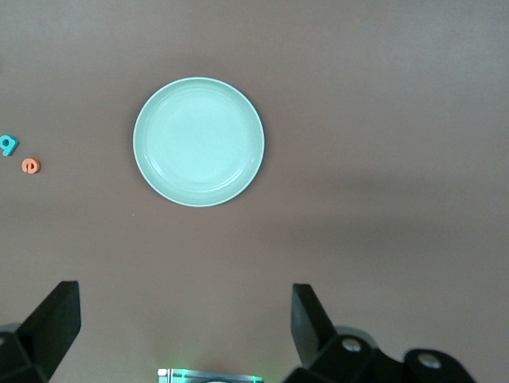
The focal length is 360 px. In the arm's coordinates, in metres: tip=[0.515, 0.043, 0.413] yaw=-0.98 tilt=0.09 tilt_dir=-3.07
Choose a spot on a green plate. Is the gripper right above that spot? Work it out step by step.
Green plate: pixel (199, 140)
Spot straight below the gripper: (215, 147)
Gap right in the picture ~ -0.025 m
Gap up in the picture ~ 0.011 m
Picture right, in the arm's axes = (cos(yaw), sin(yaw)) = (cos(-0.98), sin(-0.98)) = (0.557, -0.830)
Picture up, in the arm's axes = (-sin(yaw), cos(yaw)) = (0.830, 0.557)
Move = gap right * picture right + gap up * picture up = -0.025 * (0.557, -0.830) + 0.011 * (0.830, 0.557) = (-0.005, 0.027) m
New position = tip + move = (0.515, 0.043) + (-0.005, 0.027) = (0.510, 0.070) m
Length of the move = sqrt((-0.005)**2 + 0.027**2) = 0.027 m
Lined up (within 0.02 m)? 0.027 >= 0.02, so no
